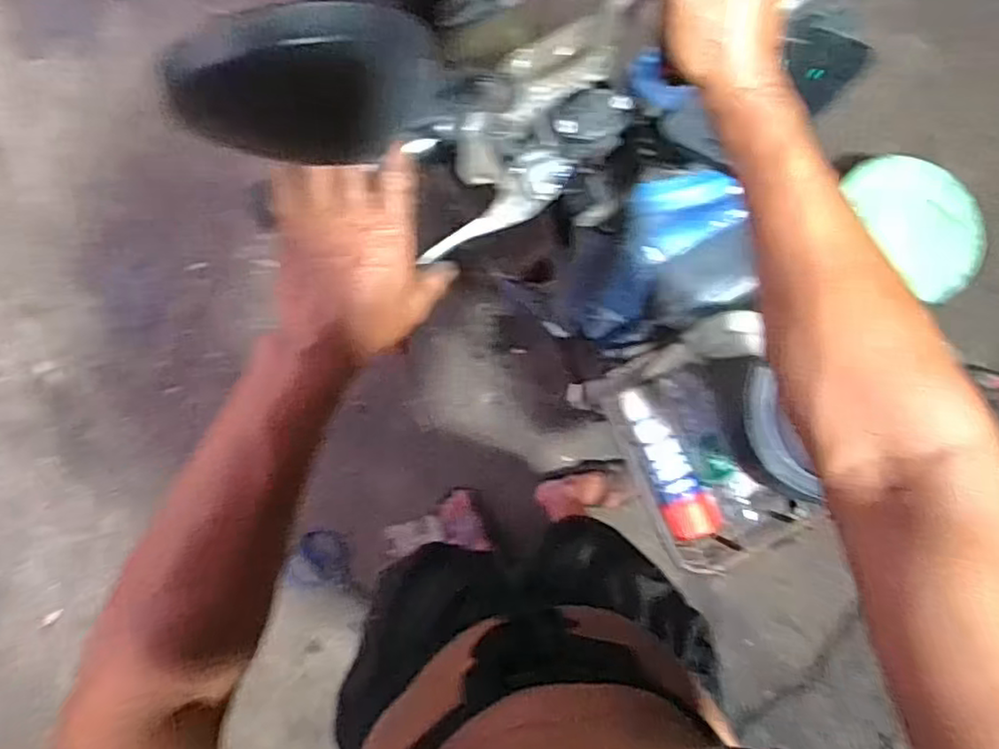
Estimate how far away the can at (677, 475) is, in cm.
82.3
